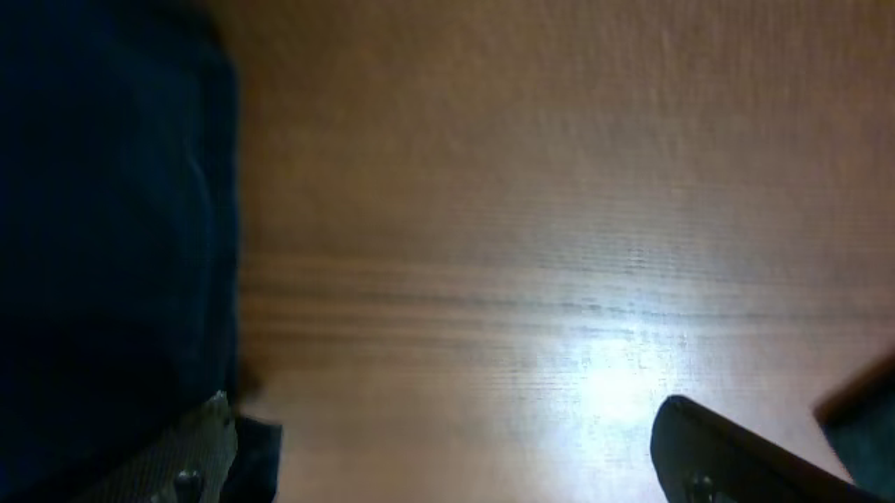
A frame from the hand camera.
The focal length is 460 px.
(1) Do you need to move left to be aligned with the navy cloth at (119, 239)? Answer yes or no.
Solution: Yes
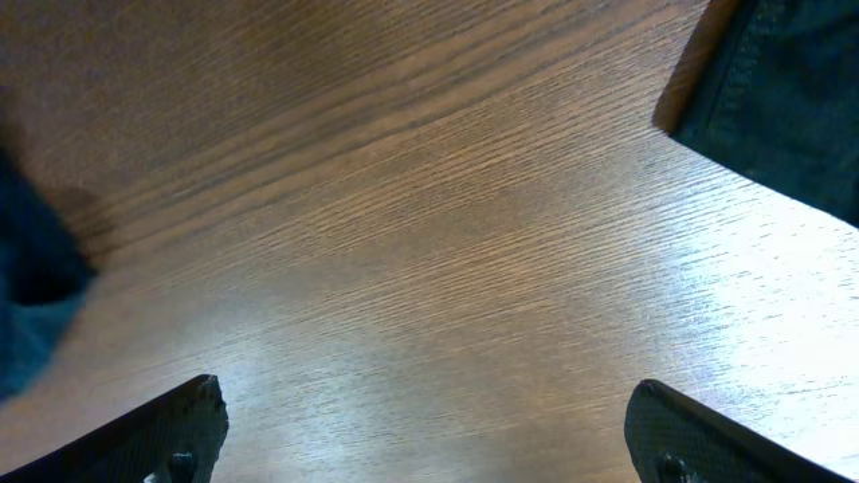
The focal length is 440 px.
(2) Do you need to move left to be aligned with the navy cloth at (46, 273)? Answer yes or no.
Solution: Yes
